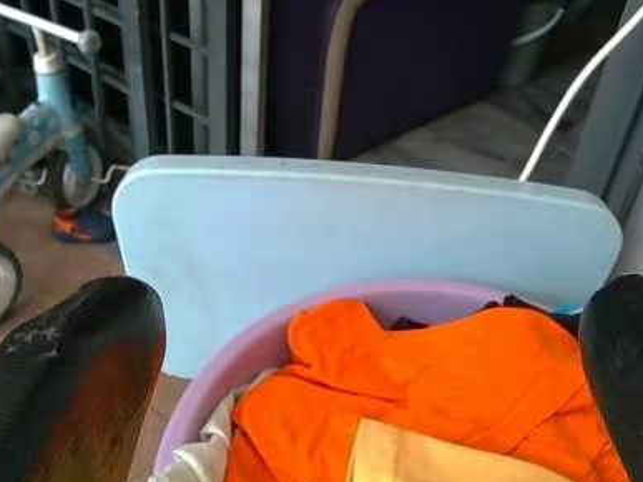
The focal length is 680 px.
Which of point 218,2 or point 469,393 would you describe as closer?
point 469,393

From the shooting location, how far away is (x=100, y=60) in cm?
141.9

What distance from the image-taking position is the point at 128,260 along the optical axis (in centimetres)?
50.0

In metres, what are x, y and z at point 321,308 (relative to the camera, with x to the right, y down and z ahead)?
(0.000, 0.044, 0.438)

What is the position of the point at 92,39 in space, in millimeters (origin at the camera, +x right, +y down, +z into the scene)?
(-396, -349, 1199)

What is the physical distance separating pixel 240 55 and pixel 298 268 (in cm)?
91.4

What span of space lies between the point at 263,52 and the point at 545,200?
3.126 feet

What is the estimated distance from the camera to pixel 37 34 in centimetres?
126.5

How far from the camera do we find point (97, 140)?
149.4cm

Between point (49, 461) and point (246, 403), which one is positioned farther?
point (246, 403)

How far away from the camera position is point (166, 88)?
1.34 m

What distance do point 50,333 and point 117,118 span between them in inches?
59.19

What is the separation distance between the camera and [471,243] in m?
0.49

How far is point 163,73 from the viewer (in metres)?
1.32

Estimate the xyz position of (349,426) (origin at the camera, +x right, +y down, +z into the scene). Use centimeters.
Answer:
(1.5, 9.9, 35.6)

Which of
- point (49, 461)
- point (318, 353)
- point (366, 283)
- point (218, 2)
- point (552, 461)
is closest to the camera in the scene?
point (49, 461)

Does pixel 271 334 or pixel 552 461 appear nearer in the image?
pixel 552 461

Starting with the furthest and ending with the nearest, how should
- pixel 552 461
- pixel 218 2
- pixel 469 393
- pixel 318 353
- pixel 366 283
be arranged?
pixel 218 2
pixel 366 283
pixel 318 353
pixel 469 393
pixel 552 461

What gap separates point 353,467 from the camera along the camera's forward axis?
0.28 m

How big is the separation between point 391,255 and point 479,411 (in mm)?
179

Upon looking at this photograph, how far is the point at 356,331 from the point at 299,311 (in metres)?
0.04

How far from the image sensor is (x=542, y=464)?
11.50 inches

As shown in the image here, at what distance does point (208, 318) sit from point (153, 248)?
0.07 m
